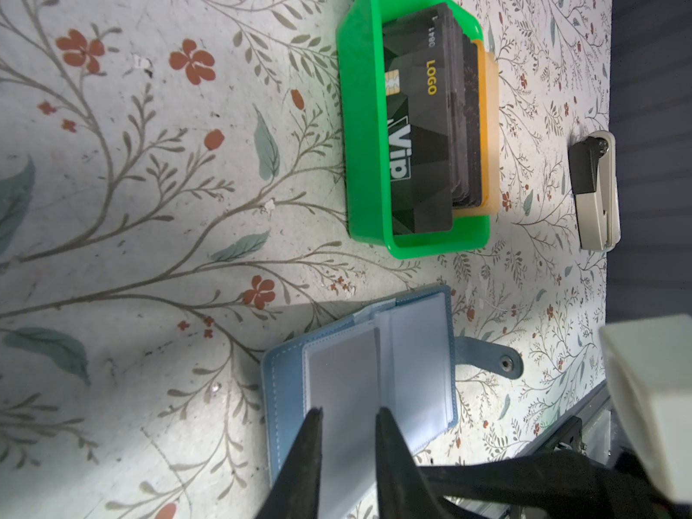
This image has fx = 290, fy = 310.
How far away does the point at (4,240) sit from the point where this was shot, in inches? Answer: Depth: 3.6 in.
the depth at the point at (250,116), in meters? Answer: The camera is 0.136 m from the point at (250,116).
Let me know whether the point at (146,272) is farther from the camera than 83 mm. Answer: yes
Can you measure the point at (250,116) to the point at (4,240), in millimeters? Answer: The distance is about 96 mm.
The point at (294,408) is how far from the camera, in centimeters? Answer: 12.8 cm, roughly.
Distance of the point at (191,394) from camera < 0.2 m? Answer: yes
